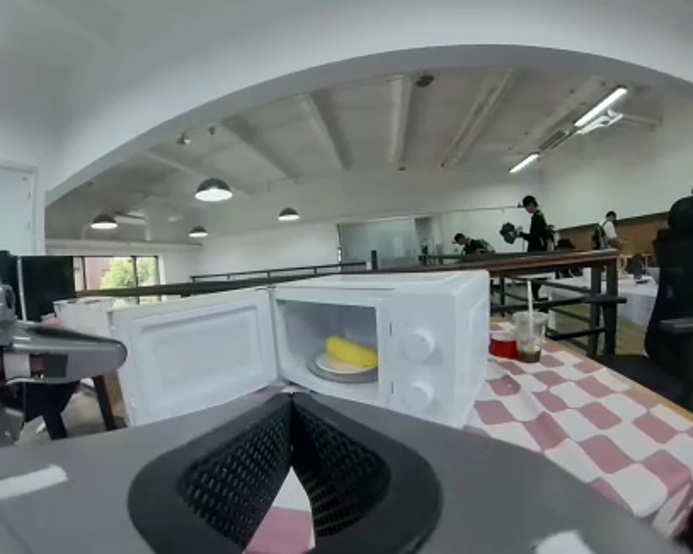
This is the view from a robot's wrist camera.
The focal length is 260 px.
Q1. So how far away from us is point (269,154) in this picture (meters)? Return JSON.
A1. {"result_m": 4.32}

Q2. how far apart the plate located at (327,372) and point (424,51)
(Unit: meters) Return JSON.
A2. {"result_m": 1.64}

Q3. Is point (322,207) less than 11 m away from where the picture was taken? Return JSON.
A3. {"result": true}

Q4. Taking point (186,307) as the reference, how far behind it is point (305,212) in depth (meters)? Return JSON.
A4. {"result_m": 5.28}

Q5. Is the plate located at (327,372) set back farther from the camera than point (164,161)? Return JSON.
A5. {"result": false}

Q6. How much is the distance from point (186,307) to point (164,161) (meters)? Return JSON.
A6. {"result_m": 4.37}

